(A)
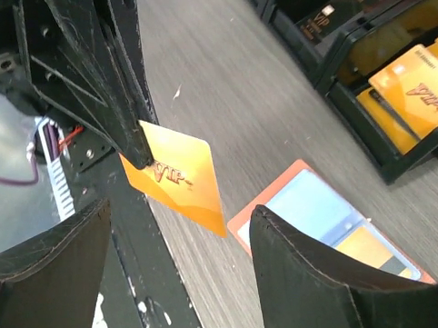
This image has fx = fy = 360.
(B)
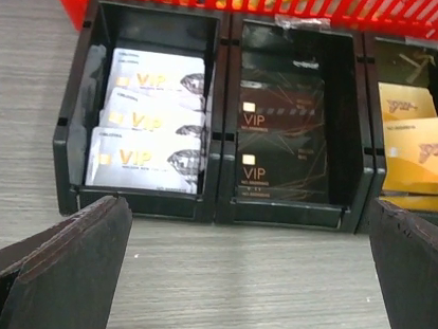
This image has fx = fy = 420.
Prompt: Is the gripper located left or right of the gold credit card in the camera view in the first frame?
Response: left

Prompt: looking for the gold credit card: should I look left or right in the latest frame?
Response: right

